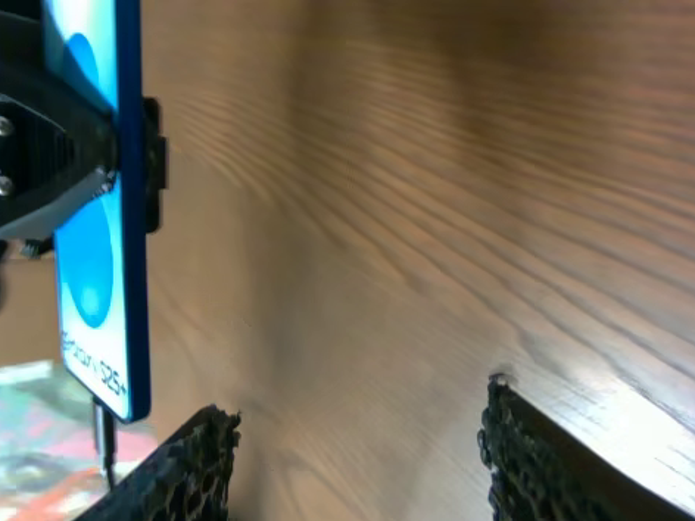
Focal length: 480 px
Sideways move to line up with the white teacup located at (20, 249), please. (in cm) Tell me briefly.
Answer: The camera can't see the white teacup from here.
